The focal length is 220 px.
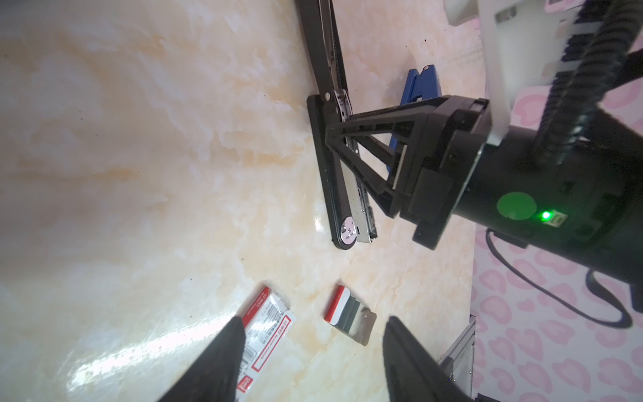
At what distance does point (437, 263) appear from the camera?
0.447 metres

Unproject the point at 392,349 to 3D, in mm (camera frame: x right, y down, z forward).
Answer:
(29, 52, 83)

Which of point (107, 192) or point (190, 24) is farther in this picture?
point (190, 24)

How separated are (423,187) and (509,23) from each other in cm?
7.7

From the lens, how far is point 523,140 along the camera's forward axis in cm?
11.7

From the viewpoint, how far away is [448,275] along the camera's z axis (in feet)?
1.624

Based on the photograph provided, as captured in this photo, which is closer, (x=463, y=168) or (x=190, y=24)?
(x=463, y=168)

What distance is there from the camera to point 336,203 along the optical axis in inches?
9.09

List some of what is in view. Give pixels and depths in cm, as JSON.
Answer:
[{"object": "staples", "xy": [355, 313], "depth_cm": 26.6}]

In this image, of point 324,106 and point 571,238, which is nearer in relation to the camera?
point 571,238

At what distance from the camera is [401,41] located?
31.5 centimetres

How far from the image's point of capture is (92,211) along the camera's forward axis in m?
0.119

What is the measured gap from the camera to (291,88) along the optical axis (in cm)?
19.7

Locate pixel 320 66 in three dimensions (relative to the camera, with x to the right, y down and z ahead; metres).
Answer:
(0.006, -0.109, 0.195)

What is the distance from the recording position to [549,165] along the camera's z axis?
107 millimetres

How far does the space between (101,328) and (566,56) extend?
0.265 meters

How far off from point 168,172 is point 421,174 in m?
0.149

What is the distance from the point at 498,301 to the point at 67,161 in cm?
88.8
